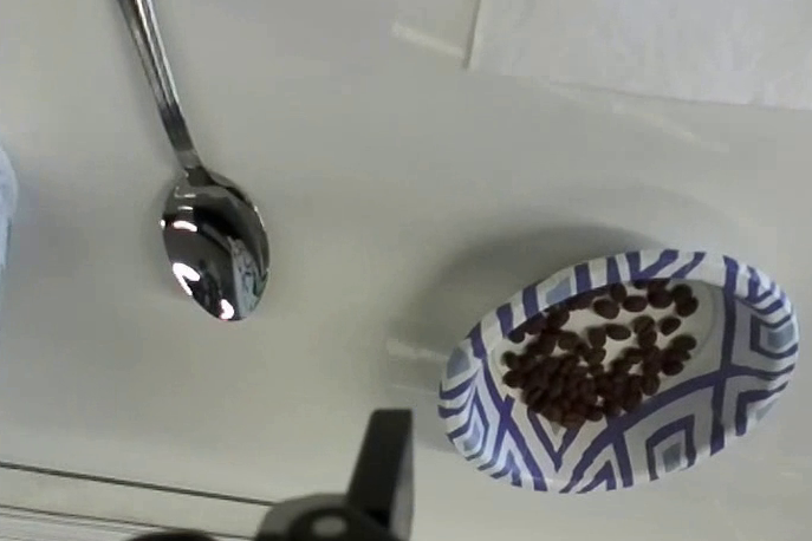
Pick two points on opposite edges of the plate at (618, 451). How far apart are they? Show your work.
Physical size: about 14.4 cm
Edge pixels: (447, 430), (792, 310)
Apparent size = sqrt((792 - 447)^2 + (430 - 310)^2) = 365 px
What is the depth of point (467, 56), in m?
0.276
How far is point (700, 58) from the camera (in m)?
0.287
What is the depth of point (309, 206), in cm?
31.2
